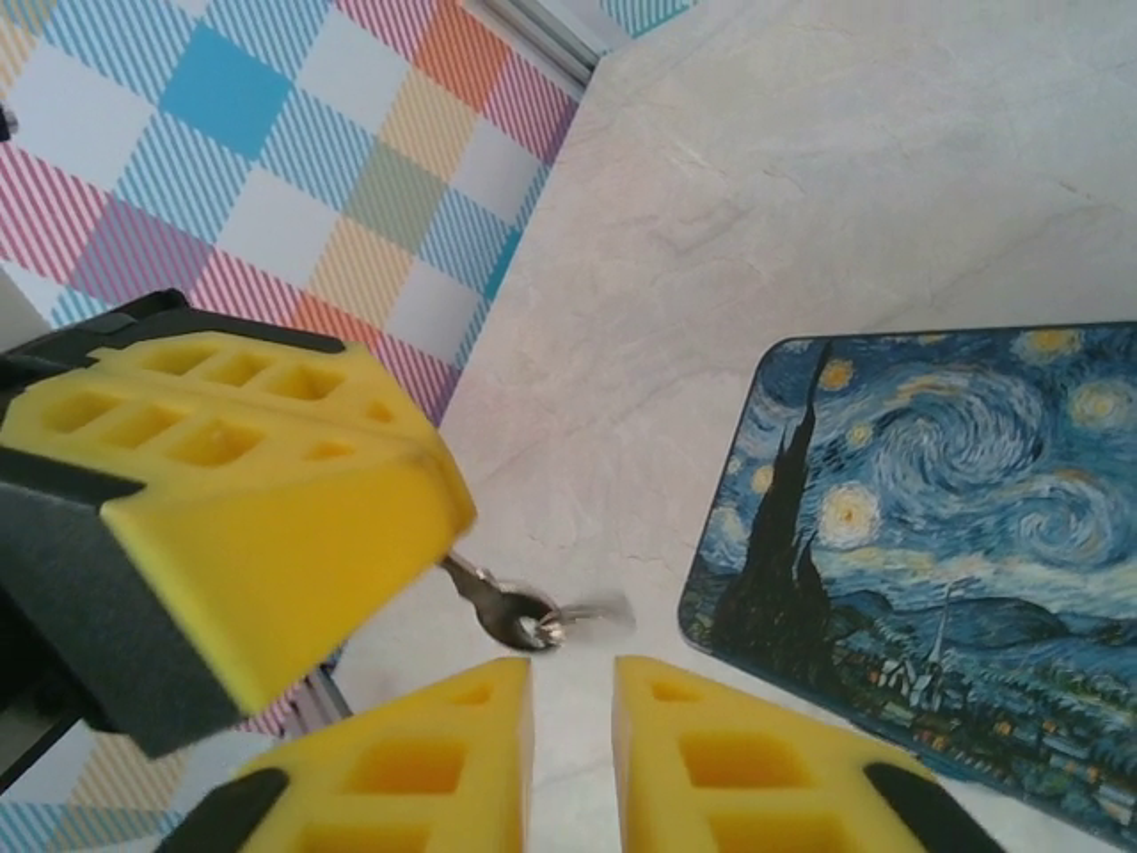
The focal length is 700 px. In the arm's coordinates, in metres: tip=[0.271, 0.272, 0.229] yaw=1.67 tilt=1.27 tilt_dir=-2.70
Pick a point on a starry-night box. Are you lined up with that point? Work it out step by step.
Starry-night box: pixel (924, 534)
Spot straight below the gripper: (1014, 811)
Gap right in the picture ≈ 0.003 m
Gap up in the picture ≈ 0.074 m
Picture right, in the arm's axes = (cos(yaw), sin(yaw)) = (cos(1.67), sin(1.67)) = (-0.099, 0.995)
Picture up, in the arm's axes = (-sin(yaw), cos(yaw)) = (-0.995, -0.099)
Move = gap right × picture right + gap up × picture up = 0.003 × (-0.099, 0.995) + 0.074 × (-0.995, -0.099) = (-0.074, -0.004) m
Goal = tip + move = (0.271, 0.272) + (-0.074, -0.004) = (0.197, 0.268) m
Distance to move = √((-0.074)² + (-0.004)²) = 0.074 m
Lined up (within 0.02 m)? 0.074 ≥ 0.02, so no
